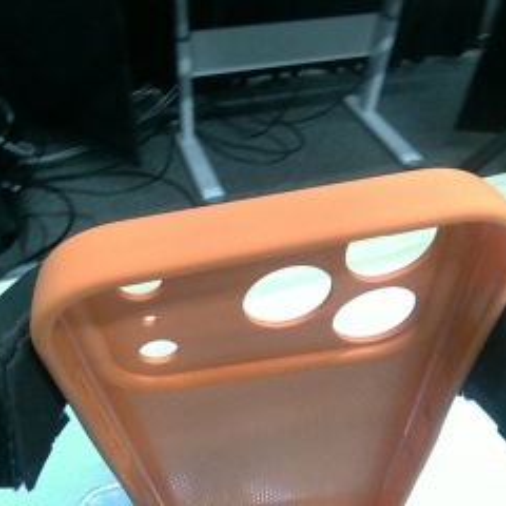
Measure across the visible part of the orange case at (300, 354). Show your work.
Actual size ~ 7.2 cm
Endpoints: (66, 395), (494, 322)
Apparent size = sqrt((494 - 66)**2 + (395 - 322)**2) = 434 px
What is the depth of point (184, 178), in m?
1.55
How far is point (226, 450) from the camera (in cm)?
10.4
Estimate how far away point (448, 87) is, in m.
2.05
